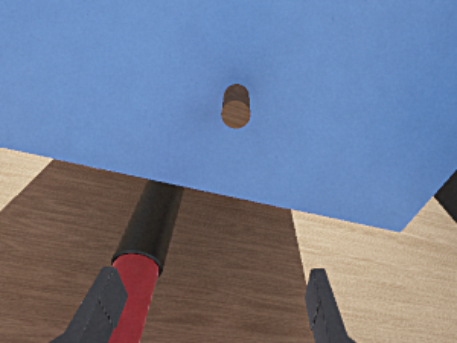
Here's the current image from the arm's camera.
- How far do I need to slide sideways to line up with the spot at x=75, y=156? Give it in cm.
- 21.8cm to the left.
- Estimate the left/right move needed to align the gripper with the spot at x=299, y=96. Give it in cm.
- 7.6cm to the right.
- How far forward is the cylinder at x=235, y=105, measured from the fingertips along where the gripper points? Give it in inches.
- 7.7in.
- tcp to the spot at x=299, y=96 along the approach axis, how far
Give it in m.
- 0.252m.
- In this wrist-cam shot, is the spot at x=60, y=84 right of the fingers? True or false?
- False.
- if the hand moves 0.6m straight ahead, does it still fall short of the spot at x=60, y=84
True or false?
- False.
